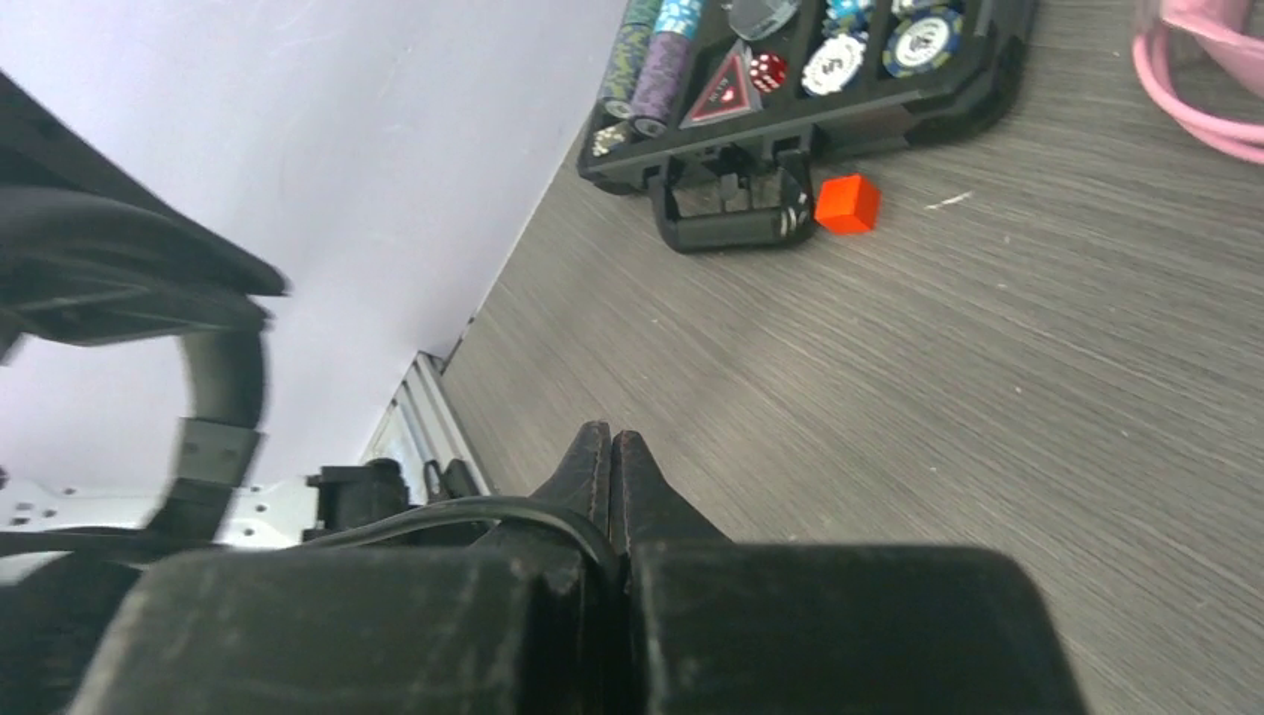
**Judging by the image, how wide do you think the small orange cube is in centimetres?**
3.6 cm

**Tell me the distance from the camera to the small orange cube. Use centimetres.**
36.9 cm

